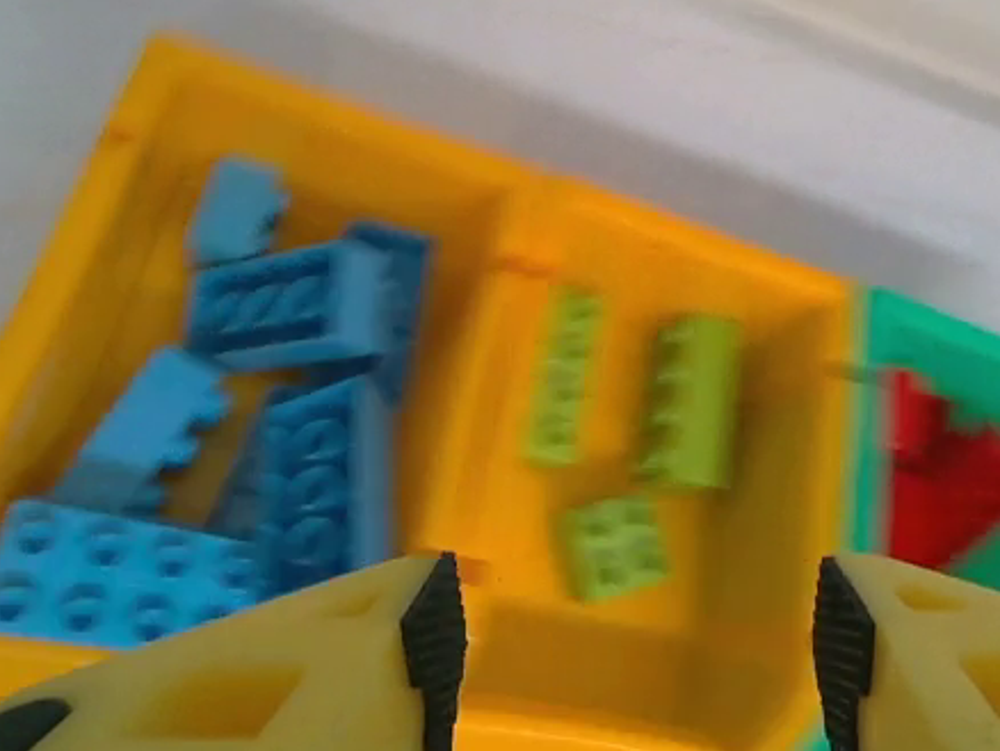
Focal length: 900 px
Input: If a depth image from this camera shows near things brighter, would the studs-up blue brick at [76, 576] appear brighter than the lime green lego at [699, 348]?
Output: yes
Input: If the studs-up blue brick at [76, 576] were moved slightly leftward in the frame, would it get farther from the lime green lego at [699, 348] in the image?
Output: yes
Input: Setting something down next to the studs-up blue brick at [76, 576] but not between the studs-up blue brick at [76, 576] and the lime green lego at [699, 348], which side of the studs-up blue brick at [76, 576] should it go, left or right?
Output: left
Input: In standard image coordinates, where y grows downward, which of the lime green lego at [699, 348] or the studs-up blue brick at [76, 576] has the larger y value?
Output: the studs-up blue brick
